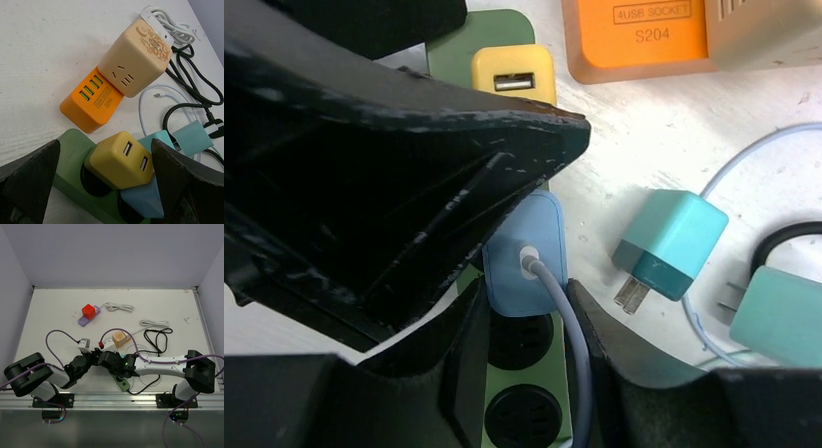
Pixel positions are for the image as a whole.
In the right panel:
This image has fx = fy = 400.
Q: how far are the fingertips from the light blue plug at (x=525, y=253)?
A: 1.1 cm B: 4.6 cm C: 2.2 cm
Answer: C
